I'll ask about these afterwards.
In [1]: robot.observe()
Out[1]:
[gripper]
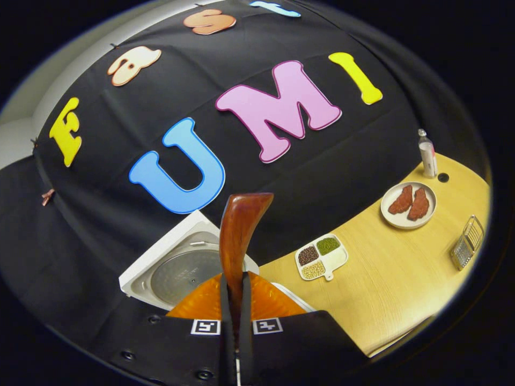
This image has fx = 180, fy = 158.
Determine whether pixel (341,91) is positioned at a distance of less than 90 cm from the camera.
Yes
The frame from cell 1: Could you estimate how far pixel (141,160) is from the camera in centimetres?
Estimated at 47.3 cm.
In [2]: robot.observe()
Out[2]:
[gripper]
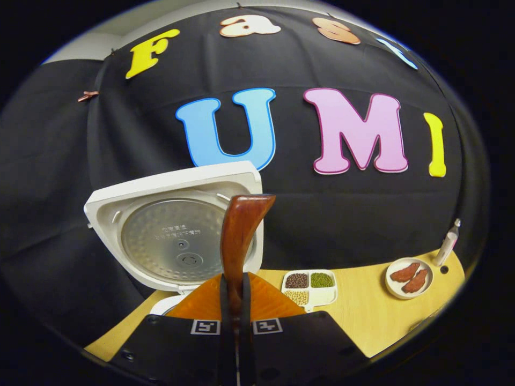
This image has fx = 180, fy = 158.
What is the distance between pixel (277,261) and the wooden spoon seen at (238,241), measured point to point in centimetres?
Approximately 57.4 cm.
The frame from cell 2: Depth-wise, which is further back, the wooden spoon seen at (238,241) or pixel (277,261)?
Pixel (277,261) is more distant.
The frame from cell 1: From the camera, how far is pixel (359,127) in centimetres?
52.4 cm or so.
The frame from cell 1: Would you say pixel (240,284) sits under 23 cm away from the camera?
Yes
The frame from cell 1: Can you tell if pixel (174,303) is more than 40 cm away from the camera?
No
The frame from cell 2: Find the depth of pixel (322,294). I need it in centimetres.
I'd say 35.8 cm.
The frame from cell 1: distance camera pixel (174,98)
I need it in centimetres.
It's roughly 43.3 cm from the lens.
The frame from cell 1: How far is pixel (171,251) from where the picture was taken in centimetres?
Pixel (171,251) sits about 21.7 cm away.
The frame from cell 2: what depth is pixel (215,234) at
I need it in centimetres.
The depth is 20.7 cm.
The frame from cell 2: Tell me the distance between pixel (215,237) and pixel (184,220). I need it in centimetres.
My estimate is 4.8 cm.
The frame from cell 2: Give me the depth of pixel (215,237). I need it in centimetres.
Roughly 20.9 cm.
